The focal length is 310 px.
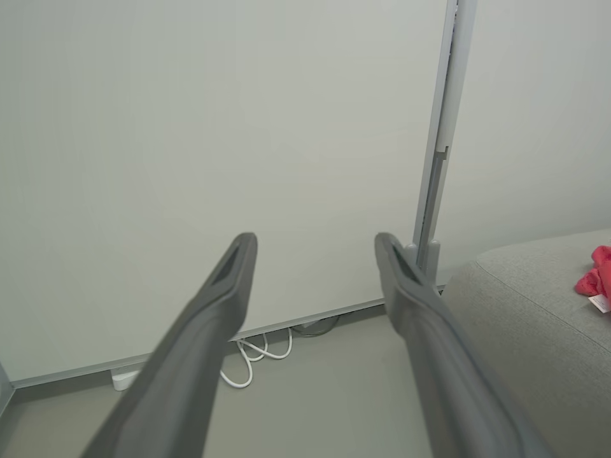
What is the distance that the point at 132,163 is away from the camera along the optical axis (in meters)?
0.559

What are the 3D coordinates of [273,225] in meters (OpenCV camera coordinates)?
(-0.069, -0.008, 0.688)

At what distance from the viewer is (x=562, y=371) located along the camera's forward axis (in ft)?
1.247

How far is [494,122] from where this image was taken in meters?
0.757

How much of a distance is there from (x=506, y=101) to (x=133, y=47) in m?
0.827

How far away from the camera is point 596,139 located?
0.892 metres

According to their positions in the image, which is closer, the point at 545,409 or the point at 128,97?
the point at 545,409

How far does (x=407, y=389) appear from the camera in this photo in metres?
0.693

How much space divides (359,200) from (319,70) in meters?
0.297

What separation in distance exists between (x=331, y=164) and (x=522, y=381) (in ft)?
1.675

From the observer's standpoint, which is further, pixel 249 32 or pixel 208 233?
pixel 208 233

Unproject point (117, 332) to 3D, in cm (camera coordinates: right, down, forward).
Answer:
(-39.3, 21.7, 67.4)

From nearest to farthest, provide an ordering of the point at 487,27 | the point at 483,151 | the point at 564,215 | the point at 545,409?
the point at 545,409
the point at 487,27
the point at 483,151
the point at 564,215

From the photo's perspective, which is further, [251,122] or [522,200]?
[522,200]

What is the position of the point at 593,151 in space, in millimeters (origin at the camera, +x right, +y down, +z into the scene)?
(929, -251, 908)

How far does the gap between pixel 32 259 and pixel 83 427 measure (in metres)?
0.351

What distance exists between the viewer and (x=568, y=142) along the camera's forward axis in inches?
33.86

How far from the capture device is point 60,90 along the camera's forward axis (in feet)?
1.603

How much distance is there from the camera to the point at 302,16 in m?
0.546

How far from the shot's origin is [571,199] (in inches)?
38.12

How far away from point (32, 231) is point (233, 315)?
0.652 metres

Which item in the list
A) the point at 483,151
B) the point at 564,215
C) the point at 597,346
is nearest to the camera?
the point at 597,346

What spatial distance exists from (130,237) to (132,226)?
0.91 inches
